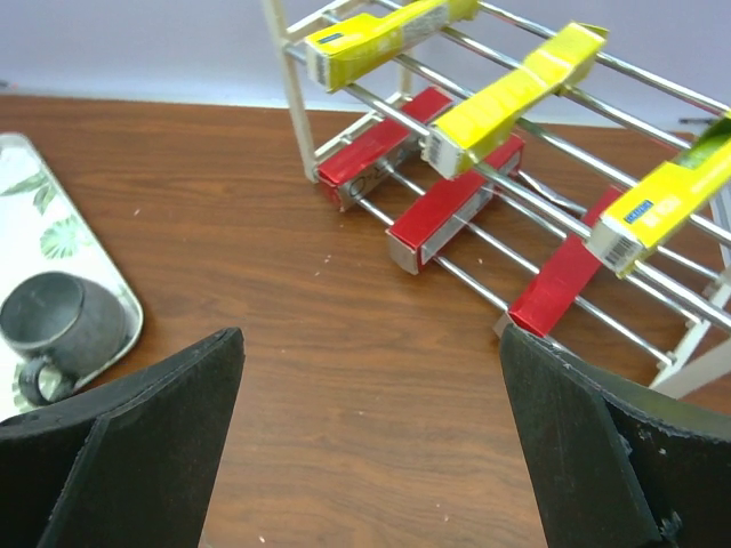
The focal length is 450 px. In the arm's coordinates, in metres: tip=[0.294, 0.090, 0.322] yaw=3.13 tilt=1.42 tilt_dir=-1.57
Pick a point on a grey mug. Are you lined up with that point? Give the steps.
Grey mug: pixel (49, 337)
Going straight down, the gripper lands at: (401, 471)
Gap right in the image ~ -0.343 m
Gap up in the image ~ 0.118 m
Image right, in the arm's axes = (cos(yaw), sin(yaw)) = (cos(3.13), sin(3.13)) = (-1.000, 0.012)
Image up, in the arm's axes = (-sin(yaw), cos(yaw)) = (-0.012, -1.000)
Move = gap right * image right + gap up * image up = -0.343 * (-1.000, 0.012) + 0.118 * (-0.012, -1.000) = (0.342, -0.122) m
New position = tip + move = (0.294, 0.090) + (0.342, -0.122) = (0.636, -0.032) m
Length of the move = sqrt(0.342**2 + (-0.122)**2) = 0.363 m
Lined up (within 0.02 m)? 0.363 >= 0.02, so no
